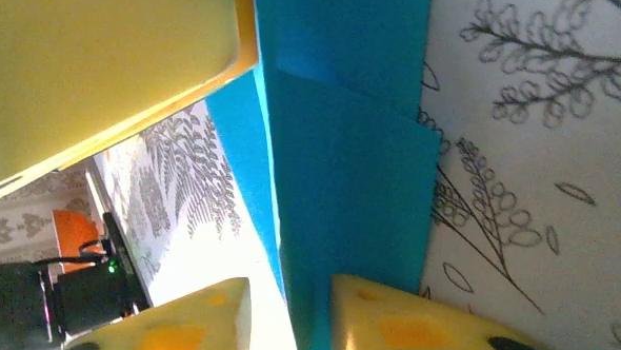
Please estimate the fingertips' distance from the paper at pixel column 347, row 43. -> I'd put it at 2.2 in.
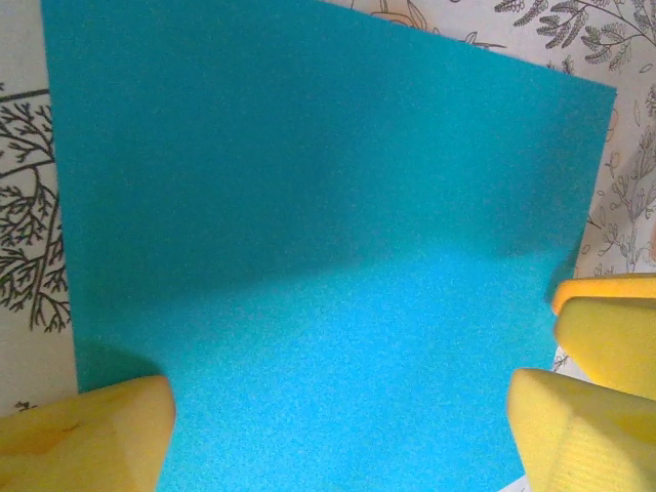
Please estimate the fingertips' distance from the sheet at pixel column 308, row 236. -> I'd put it at 1.5 in.
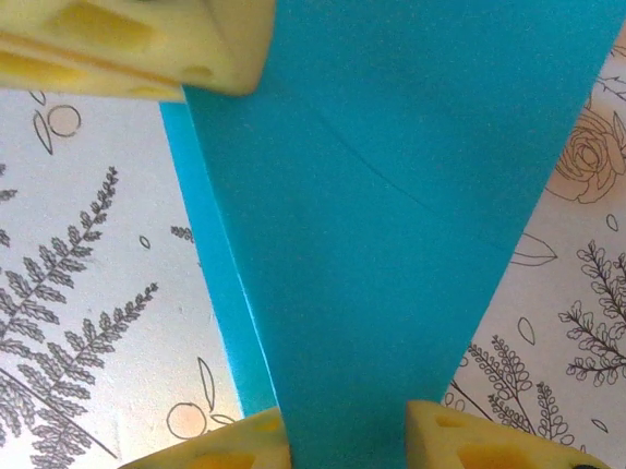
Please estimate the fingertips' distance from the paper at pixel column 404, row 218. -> I'd put it at 1.8 in.
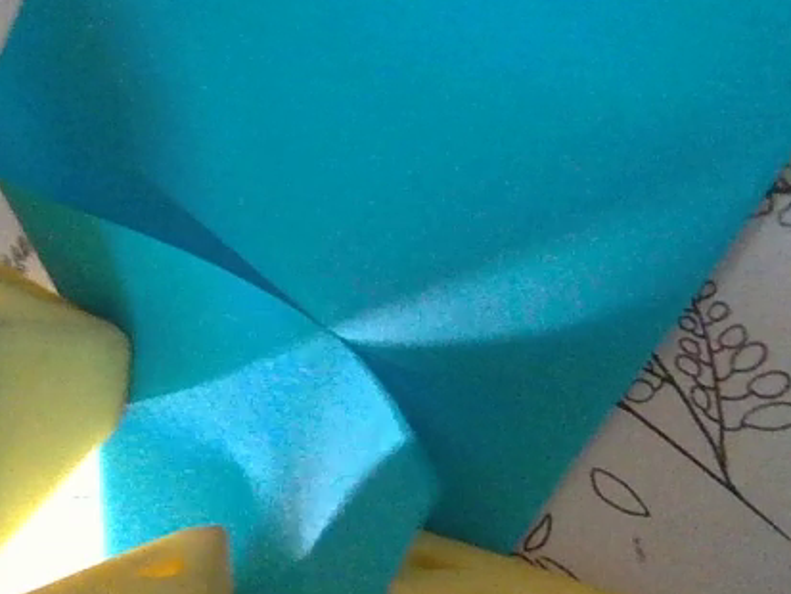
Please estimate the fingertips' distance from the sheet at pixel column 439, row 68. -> I'd put it at 2.4 in.
